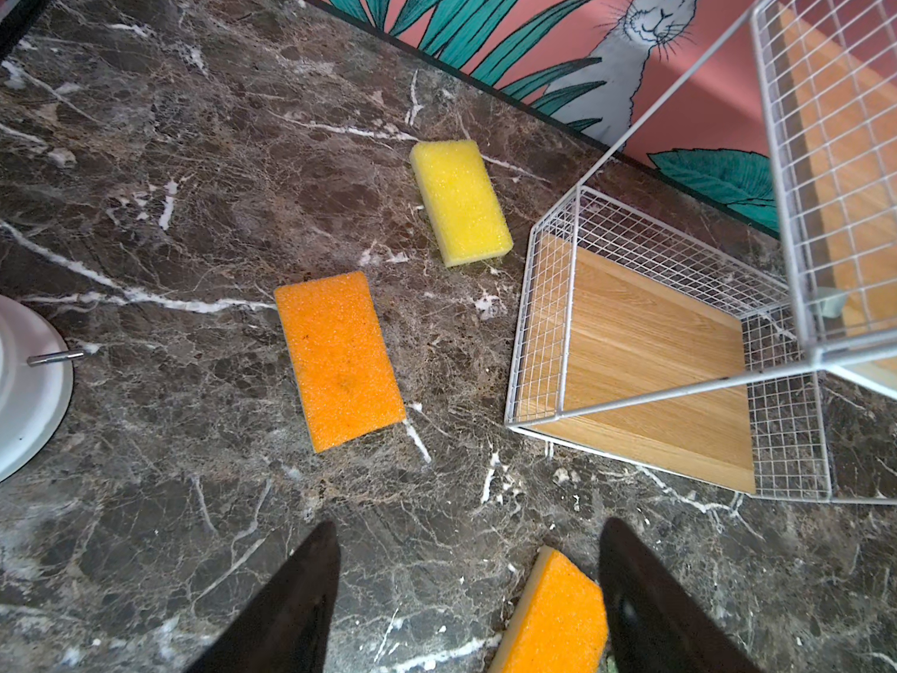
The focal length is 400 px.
the orange sponge at pixel x=331, y=324 side relative to gripper (left/right): left
the yellow sponge at pixel x=468, y=221 distance along gripper axis: 31.0 centimetres
fingers to the orange sponge at pixel x=331, y=324 forward along the tool axis: 20.3 centimetres
